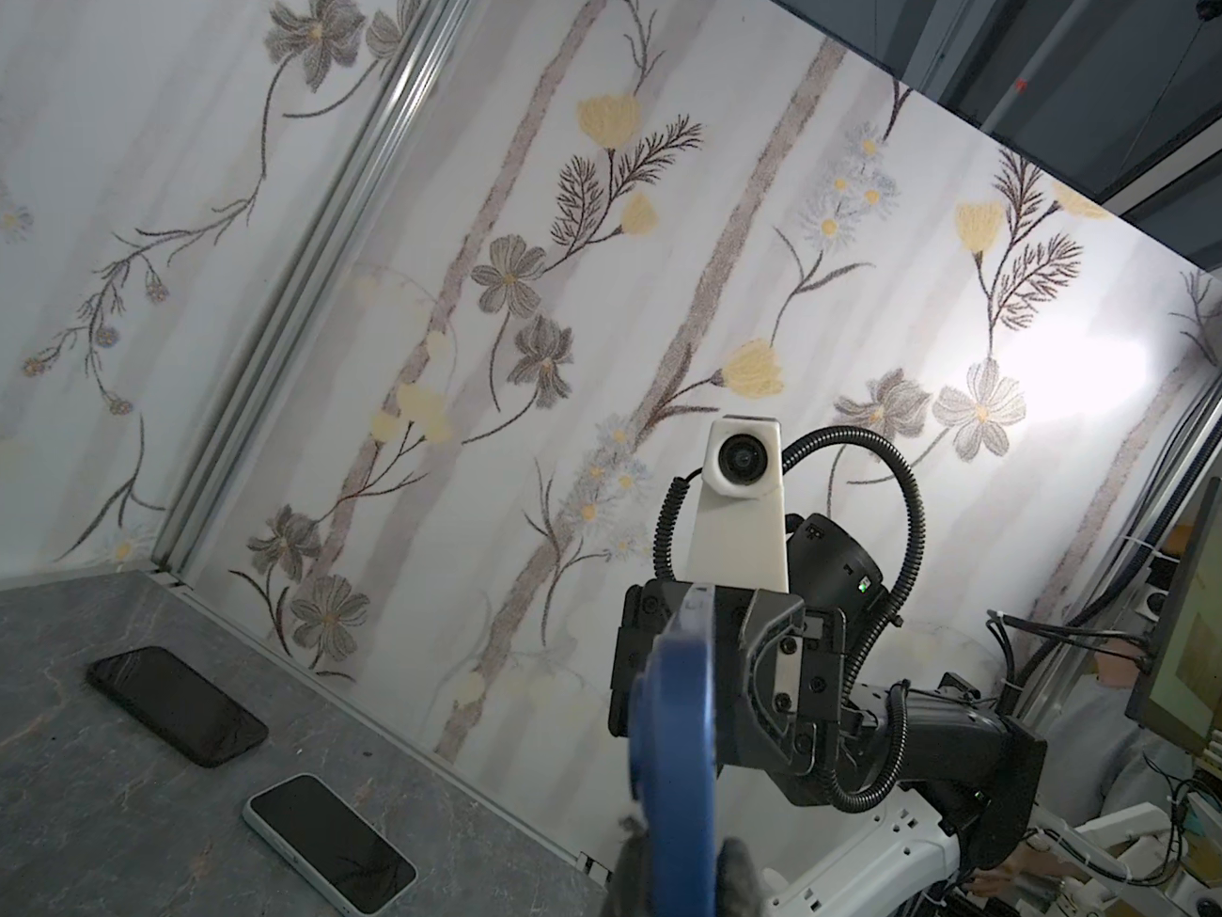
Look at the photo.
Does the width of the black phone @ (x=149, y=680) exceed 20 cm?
no
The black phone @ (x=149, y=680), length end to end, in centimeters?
roughly 15.2 cm
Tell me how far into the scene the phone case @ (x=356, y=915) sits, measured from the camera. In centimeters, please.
roughly 51.2 cm
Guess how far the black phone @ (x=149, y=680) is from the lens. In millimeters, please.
roughly 596 mm
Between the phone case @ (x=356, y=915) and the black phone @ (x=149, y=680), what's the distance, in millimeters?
roughly 298 mm
